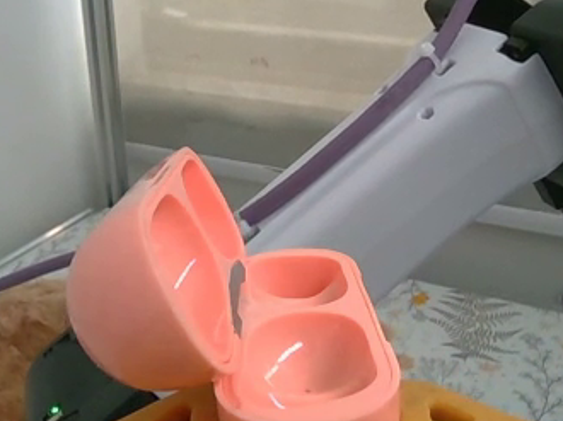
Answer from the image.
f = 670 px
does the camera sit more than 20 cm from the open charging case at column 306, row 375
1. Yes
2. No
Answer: 2
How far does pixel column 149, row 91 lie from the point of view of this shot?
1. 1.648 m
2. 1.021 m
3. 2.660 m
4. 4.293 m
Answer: 2
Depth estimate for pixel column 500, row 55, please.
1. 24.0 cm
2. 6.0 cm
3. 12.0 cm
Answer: 1
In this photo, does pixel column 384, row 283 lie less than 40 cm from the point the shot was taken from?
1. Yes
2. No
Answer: 1
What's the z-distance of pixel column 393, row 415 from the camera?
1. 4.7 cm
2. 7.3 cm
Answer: 2
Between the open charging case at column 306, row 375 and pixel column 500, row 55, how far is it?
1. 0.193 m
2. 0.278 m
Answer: 1
